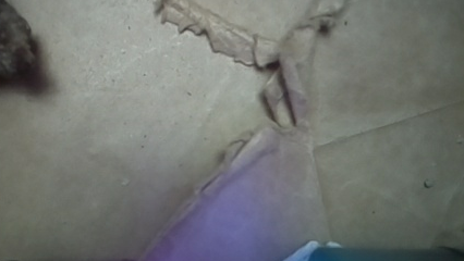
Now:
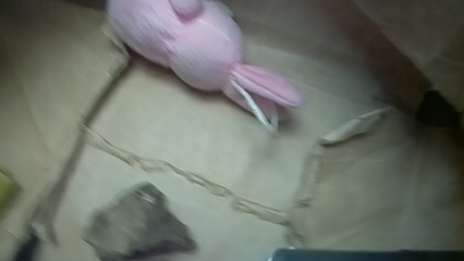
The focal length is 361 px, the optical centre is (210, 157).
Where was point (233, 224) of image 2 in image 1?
[152, 51]
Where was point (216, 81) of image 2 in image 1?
out of view
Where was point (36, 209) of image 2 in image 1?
out of view
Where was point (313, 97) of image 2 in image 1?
out of view
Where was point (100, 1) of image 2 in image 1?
out of view
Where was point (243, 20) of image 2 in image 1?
out of view
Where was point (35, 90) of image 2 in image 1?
out of view
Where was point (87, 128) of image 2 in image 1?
out of view
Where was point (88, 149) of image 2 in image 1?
out of view
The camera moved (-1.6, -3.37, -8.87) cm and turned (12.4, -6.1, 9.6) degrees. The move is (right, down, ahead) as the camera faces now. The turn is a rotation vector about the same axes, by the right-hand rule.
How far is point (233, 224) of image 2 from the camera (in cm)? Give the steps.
Same point in image 1: (152, 51)
Lens distortion: small
Without the rotation = (152, 51) rotated by (-12.4, 6.1, -9.6) degrees = (183, 140)
Disparity in y = 140 - 224 = -84 px
Pixels from centre = 140 - 157 = -17 px
Depth = (focal length · move down - pixels from centre · move ahead) / disparity = (361 · (-3.37) - (-17) · (-8.87)) / (-84) = (-1216.57 - 150.79) / (-84) = -1367.36 / (-84) = 16.3 cm
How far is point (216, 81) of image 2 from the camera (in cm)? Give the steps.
Same point in image 1: out of view, so can't triangulate
Depth ≈ 15.4 cm
